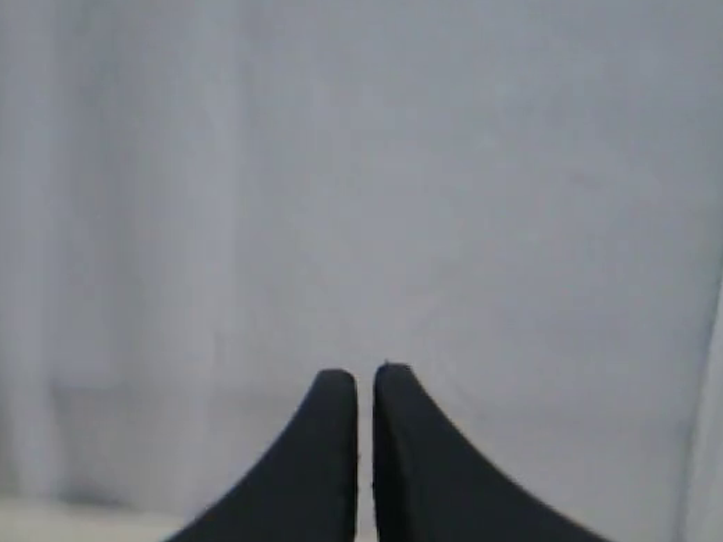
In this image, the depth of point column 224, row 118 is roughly 0.690 m.
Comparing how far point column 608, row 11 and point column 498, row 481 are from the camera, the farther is point column 608, row 11.
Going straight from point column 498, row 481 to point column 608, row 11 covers 0.645 m.
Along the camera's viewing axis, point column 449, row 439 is 0.090 m out.
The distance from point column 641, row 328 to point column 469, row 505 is 0.661 m.
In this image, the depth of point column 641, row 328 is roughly 0.679 m.
